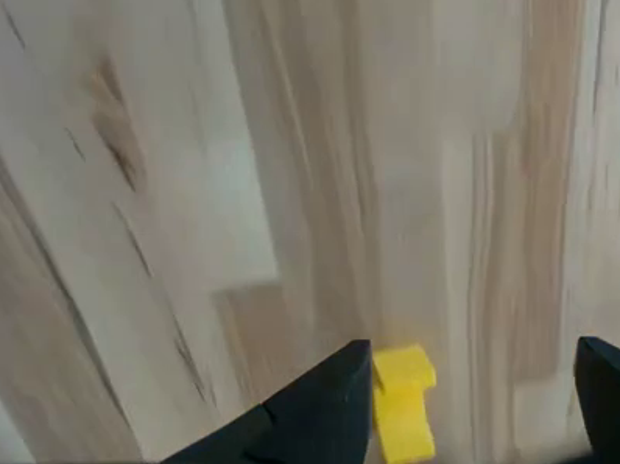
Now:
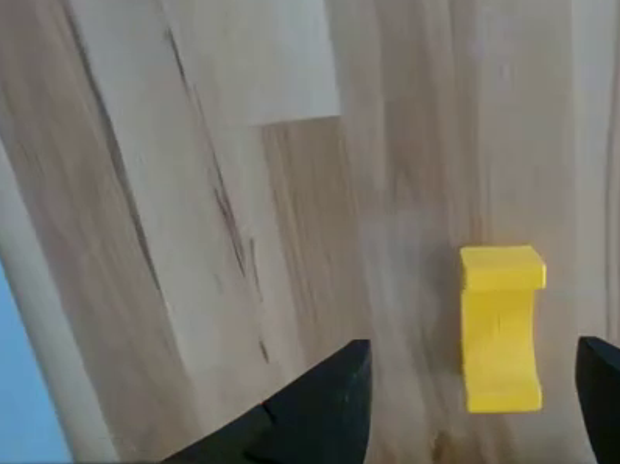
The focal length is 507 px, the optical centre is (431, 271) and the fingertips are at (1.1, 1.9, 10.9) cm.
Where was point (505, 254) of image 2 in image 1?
[403, 358]
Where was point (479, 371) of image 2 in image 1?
[390, 433]
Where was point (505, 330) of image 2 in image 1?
[406, 408]
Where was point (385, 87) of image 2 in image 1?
[312, 256]
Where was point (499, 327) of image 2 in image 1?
[402, 407]
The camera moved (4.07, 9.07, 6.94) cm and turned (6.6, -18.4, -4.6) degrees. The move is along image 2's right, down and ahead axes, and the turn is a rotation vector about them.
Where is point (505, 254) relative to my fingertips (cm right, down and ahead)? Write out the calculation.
Same point in image 1: (403, 358)
Lens distortion: small
Corrected for the turn = (403, 358) rotated by (-6.6, 18.4, 4.6) degrees = (561, 428)
Disparity in y = 428 - 254 = 174 px
Pixels from centre = 428 - 271 = 157 px
Depth = (focal length * move down - pixels from centre * move ahead) / disparity = (507 * 9.07 - 157 * 6.94) / 174 = (4598.49 - 1089.58) / 174 = 3508.91 / 174 = 20.2 cm
Right of the camera = (x - centre x) * depth / focal length = (505 - 431) * 20.2 / 507 = 2.9 cm
Down from the camera = (y - centre y) * depth / focal length = (254 - 271) * 20.2 / 507 = -0.7 cm
From the fingertips = (right, down, depth) - fingertips = (2.9, -0.7, 20.2) - (1.1, 1.9, 10.9) = (1.8, -2.6, 9.3) cm
Between the fingers? no
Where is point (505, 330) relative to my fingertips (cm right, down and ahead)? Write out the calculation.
Same point in image 1: (406, 408)
Lens distortion: small
Corrected for the turn = (406, 408) rotated by (-6.6, 18.4, 4.6) degrees = (560, 483)
Disparity in y = 483 - 330 = 153 px
Pixels from centre = 483 - 271 = 212 px
Depth = (focal length * move down - pixels from centre * move ahead) / disparity = (507 * 9.07 - 212 * 6.94) / 153 = (4598.49 - 1471.28) / 153 = 3127.21 / 153 = 20.4 cm
Right of the camera = (x - centre x) * depth / focal length = (505 - 431) * 20.4 / 507 = 3.0 cm
Down from the camera = (y - centre y) * depth / focal length = (330 - 271) * 20.4 / 507 = 2.4 cm
From the fingertips = (right, down, depth) - fingertips = (3.0, 2.4, 20.4) - (1.1, 1.9, 10.9) = (1.9, 0.5, 9.5) cm
Between the fingers? no
